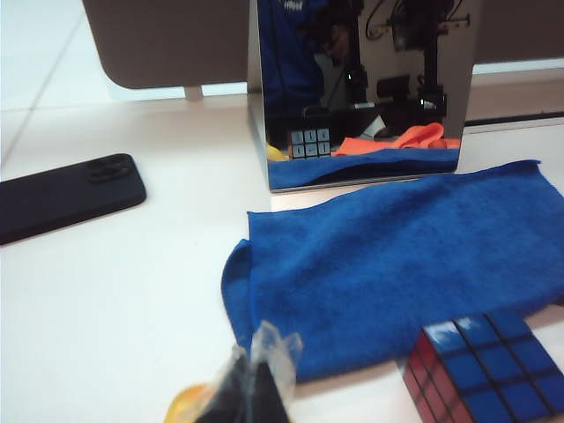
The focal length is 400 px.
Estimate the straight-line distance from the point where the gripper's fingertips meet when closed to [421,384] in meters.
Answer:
0.170

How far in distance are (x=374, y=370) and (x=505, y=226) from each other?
18.2 cm

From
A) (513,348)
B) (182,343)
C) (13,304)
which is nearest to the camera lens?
(513,348)

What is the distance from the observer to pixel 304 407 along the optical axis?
0.788 ft

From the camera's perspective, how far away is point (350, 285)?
0.295 m

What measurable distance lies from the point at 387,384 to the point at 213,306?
5.11 inches

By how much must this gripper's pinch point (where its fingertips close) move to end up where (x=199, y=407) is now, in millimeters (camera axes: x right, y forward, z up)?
(-38, 117, -65)

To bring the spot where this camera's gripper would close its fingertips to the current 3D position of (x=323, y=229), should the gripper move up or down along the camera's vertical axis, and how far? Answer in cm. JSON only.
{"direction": "up", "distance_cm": 2.4}

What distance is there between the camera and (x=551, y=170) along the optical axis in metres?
0.423

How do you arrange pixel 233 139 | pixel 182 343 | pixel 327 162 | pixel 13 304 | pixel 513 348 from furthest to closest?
1. pixel 233 139
2. pixel 327 162
3. pixel 13 304
4. pixel 182 343
5. pixel 513 348

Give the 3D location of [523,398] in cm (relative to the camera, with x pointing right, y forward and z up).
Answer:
(11.0, 18.8, -8.8)

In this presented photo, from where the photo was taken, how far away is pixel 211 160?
432mm

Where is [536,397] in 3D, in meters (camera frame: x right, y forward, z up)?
(0.116, 0.189, -0.087)

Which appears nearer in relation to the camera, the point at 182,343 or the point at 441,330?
the point at 441,330

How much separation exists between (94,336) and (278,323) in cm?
12.6

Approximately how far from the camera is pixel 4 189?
1.229ft

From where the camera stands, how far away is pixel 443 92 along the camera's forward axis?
0.383m

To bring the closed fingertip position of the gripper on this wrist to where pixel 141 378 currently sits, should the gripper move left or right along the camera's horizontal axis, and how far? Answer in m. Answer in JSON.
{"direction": "left", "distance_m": 0.084}

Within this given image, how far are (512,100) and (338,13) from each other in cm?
32.6

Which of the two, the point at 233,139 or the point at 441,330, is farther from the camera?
the point at 233,139

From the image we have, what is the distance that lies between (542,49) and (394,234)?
46.0 cm

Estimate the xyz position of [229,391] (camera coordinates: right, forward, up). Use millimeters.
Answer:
(-12, 82, -37)

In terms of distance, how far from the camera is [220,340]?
272 mm

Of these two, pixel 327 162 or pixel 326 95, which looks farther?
pixel 327 162

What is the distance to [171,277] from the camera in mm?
313

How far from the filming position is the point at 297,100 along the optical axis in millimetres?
363

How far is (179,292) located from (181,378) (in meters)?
0.068
